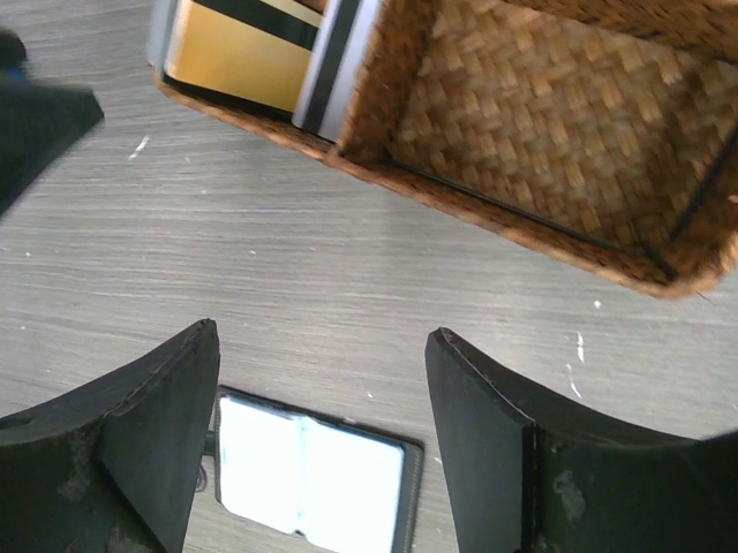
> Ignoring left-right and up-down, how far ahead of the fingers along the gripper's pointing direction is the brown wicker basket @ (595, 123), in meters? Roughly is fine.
0.13 meters
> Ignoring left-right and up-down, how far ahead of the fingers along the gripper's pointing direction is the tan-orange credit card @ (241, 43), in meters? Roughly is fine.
0.17 meters
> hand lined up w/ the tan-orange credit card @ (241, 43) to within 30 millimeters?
no
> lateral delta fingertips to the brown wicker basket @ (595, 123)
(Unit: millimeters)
132 millimeters right
